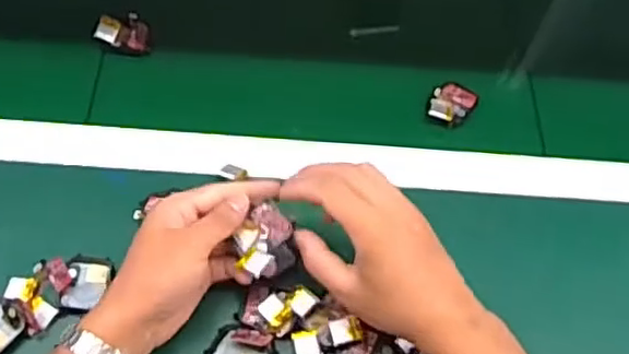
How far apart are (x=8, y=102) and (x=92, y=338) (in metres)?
0.434

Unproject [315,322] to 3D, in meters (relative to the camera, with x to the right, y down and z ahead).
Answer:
(-0.001, 0.109, 0.508)

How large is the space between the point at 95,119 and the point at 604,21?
0.731 m

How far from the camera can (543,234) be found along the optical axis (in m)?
0.595

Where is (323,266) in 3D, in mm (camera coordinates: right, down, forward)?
(5, 58, 444)

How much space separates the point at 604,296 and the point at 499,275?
86 millimetres

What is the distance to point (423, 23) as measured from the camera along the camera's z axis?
1287 mm

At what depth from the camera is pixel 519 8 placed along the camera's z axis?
1.197 m

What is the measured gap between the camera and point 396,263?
419mm

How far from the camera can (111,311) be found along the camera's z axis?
0.426 meters

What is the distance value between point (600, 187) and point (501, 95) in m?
0.119

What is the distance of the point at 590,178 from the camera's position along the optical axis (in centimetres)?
59.5

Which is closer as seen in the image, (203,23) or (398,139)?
(398,139)

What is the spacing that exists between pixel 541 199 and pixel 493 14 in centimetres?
70.7

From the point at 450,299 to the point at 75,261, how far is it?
27.9 centimetres

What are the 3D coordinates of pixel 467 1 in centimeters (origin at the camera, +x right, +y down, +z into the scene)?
(26.7, -30.7, 123.3)

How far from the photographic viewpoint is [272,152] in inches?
24.28

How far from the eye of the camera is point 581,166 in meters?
0.598

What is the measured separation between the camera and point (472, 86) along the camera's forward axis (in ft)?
2.097
